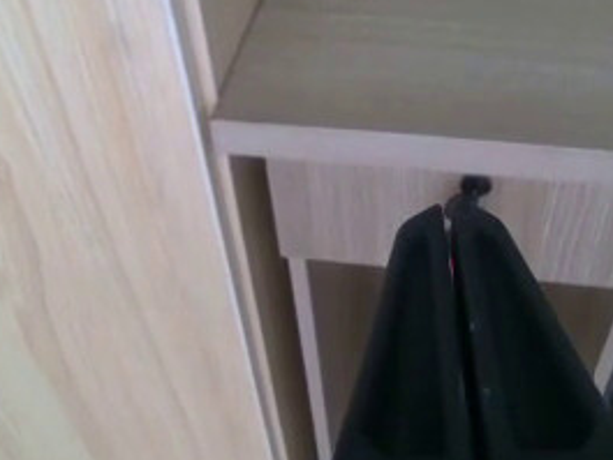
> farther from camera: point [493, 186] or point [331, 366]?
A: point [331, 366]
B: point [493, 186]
A
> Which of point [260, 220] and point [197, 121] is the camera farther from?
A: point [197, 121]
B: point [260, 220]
B
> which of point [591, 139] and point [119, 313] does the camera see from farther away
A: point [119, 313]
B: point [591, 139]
A
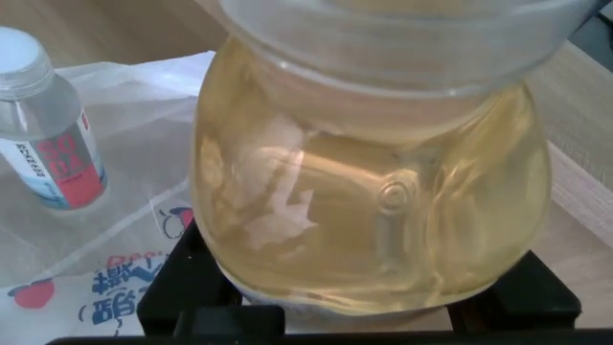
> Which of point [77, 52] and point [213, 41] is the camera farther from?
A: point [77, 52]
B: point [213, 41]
B
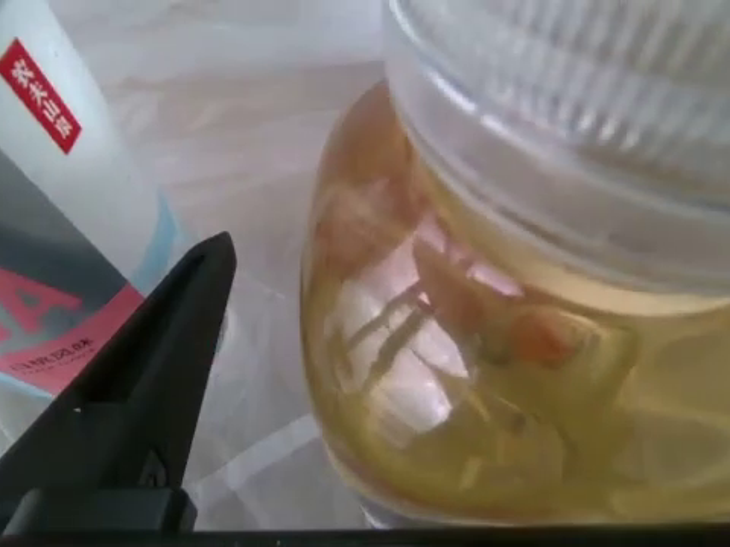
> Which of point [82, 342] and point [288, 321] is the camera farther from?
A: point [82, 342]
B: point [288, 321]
B
